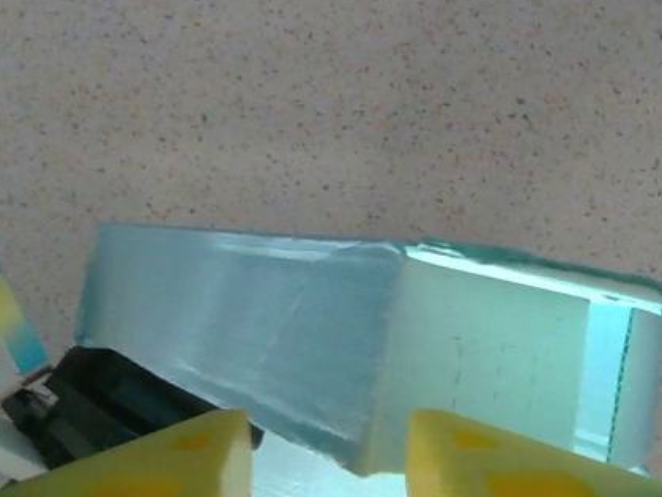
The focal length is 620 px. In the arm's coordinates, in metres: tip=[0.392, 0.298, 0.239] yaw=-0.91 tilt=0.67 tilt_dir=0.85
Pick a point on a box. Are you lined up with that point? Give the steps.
Box: at (357, 434)
Spot straight below the gripper: (336, 431)
Offset right in the image ≈ 0.004 m
Offset up in the image ≈ 0.000 m
Image right, in the arm's axes = (cos(yaw), sin(yaw)) = (cos(-0.91), sin(-0.91)) = (0.614, -0.790)
Image up, in the arm's axes = (-sin(yaw), cos(yaw)) = (0.790, 0.614)
Move = offset right × image right + offset up × image up = 0.004 × (0.614, -0.790) + 0.000 × (0.790, 0.614) = (0.002, -0.003) m
Goal = tip + move = (0.392, 0.298) + (0.002, -0.003) = (0.394, 0.295) m
Distance to move = √(0.002² + (-0.003)²) = 0.004 m
Lined up (within 0.02 m)? 0.004 < 0.02, so yes
